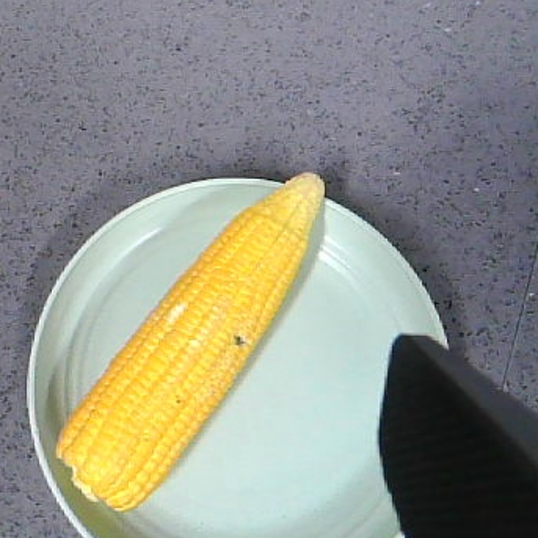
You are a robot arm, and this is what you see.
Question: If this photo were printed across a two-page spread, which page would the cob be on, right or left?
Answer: left

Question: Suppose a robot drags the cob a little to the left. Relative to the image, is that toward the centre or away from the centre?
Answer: away from the centre

